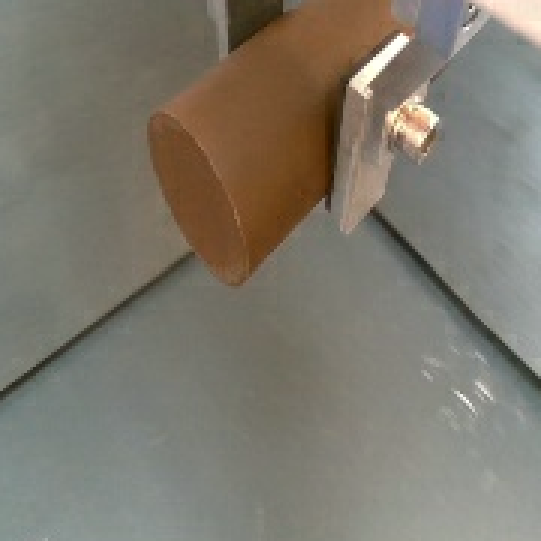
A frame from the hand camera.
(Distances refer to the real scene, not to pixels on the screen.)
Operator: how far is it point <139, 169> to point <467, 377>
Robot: 23.6 centimeters
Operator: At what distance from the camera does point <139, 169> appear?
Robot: 30.5 centimeters
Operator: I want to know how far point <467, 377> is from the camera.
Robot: 30.8 centimeters
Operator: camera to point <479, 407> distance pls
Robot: 29.9 centimeters
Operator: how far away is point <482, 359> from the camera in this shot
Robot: 31.5 centimeters
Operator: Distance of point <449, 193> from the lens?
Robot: 33.3 centimeters
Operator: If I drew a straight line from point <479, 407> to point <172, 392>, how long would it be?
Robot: 19.1 centimeters
